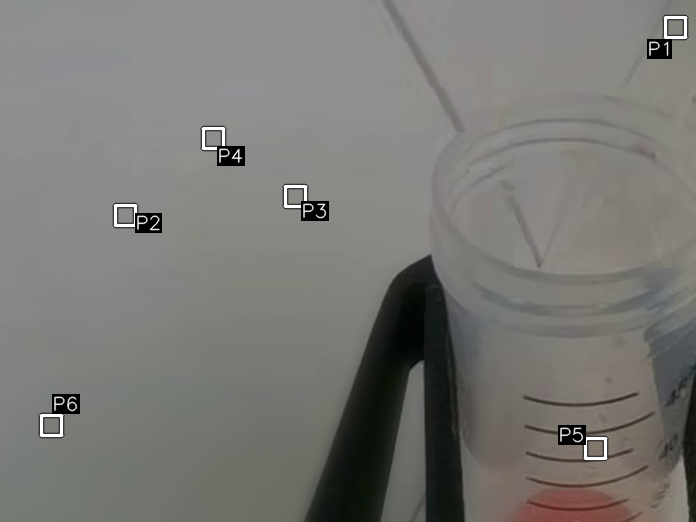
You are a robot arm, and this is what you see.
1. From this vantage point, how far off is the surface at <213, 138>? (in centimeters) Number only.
33.2
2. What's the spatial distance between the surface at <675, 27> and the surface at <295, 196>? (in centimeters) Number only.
31.3
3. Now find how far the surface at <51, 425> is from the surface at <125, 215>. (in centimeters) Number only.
7.0
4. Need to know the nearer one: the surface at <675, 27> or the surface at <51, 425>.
surface at <51, 425>
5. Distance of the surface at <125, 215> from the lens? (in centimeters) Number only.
30.9
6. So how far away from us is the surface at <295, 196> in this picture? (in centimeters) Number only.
36.1
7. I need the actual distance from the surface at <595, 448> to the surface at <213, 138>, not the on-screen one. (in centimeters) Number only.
24.4
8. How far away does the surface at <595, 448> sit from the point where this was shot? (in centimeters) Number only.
11.0
